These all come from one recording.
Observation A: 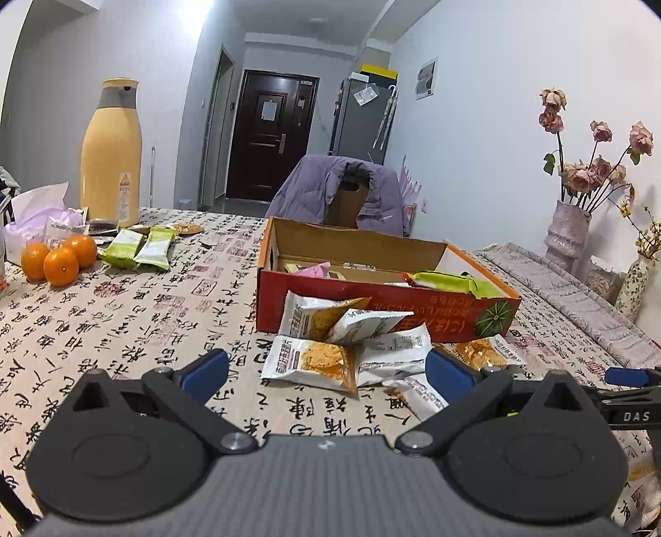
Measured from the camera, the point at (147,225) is 57.3 cm away.
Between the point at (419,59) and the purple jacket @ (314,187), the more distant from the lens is the point at (419,59).
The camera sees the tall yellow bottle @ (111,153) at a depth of 44.9 cm.
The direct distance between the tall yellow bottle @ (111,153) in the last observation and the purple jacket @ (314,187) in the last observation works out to 91.5 cm.
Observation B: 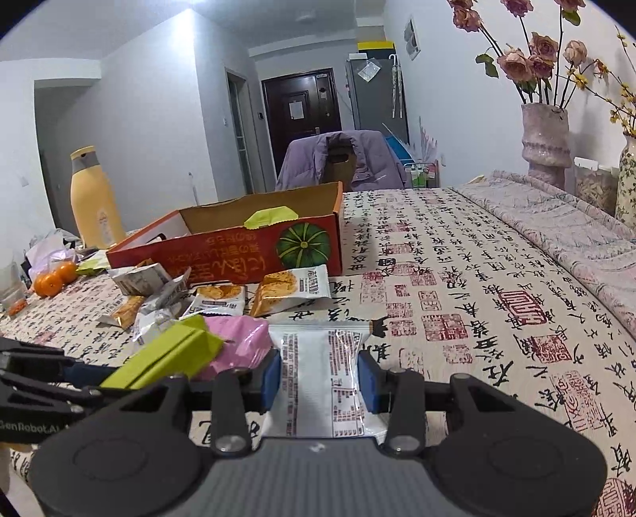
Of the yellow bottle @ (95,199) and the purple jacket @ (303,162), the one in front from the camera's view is the yellow bottle.
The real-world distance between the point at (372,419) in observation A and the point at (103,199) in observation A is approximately 59.4 cm.
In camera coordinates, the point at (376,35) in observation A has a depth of 289.1 cm.
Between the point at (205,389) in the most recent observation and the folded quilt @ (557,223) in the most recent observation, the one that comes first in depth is the point at (205,389) in the most recent observation.
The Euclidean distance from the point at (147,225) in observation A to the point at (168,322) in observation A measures 38.3 cm.
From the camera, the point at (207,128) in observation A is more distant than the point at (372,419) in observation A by 300.7 cm.
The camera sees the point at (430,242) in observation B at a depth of 38.2 cm.
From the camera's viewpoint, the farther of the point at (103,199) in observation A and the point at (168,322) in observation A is the point at (103,199) in observation A.
